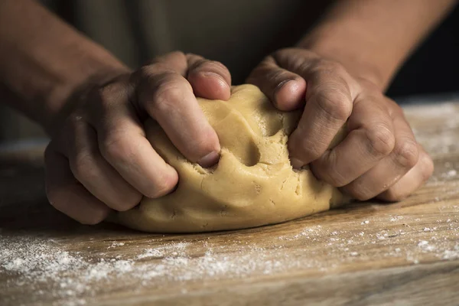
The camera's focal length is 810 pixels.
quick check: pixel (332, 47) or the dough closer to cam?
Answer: the dough
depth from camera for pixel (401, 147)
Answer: 582 millimetres
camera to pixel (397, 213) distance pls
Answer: 586 millimetres
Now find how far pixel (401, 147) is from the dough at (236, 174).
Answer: 124 millimetres
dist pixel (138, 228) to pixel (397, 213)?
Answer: 186 millimetres
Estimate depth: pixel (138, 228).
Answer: 580 millimetres
